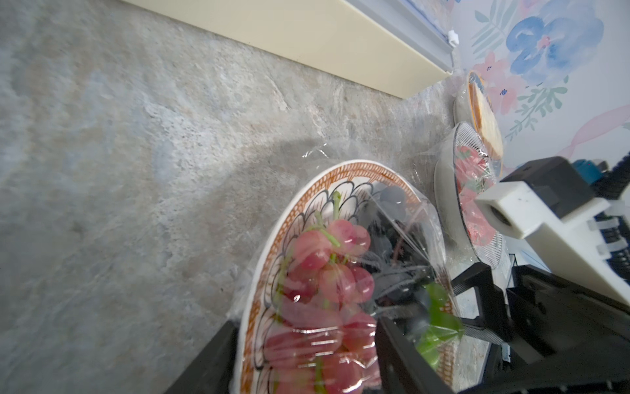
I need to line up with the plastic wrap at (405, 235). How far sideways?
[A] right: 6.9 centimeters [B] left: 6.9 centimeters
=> A
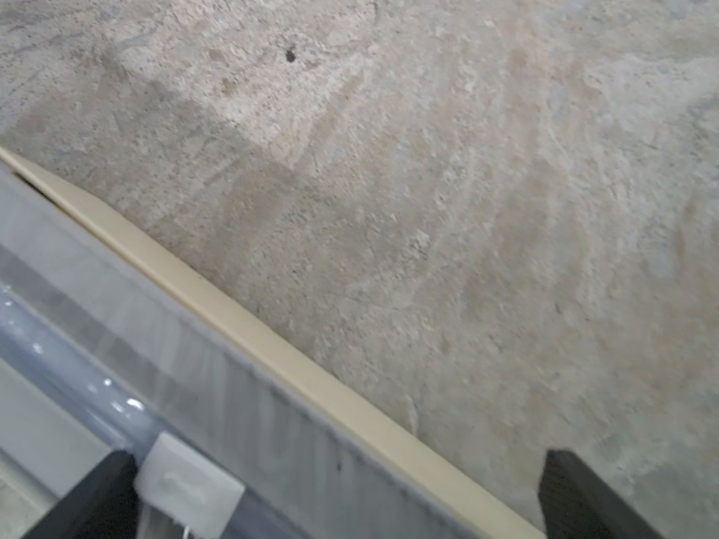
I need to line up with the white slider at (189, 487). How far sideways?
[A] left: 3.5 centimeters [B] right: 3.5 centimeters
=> A
